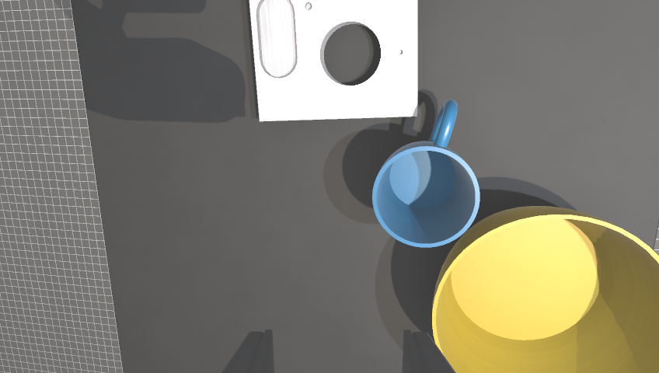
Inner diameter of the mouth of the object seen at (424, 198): 0.072 m
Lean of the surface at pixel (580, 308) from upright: 90°
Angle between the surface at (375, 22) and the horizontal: 0°
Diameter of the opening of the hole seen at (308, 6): 0.006 m
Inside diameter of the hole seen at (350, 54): 0.052 m
